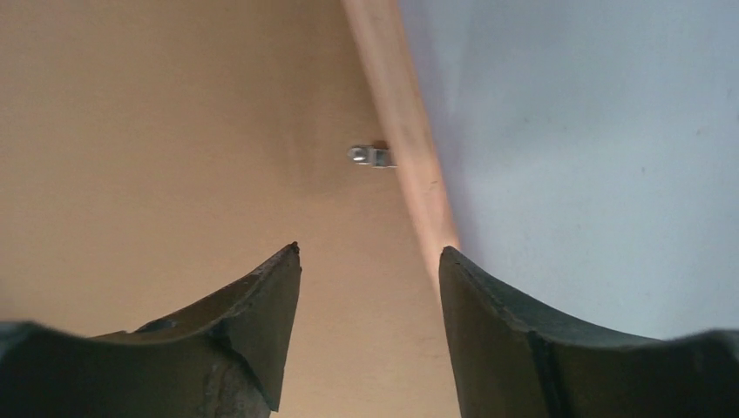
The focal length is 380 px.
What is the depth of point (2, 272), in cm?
21.9
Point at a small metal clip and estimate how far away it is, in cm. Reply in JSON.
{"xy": [370, 156], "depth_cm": 16.0}
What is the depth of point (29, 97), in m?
0.163
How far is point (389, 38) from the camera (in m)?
0.137
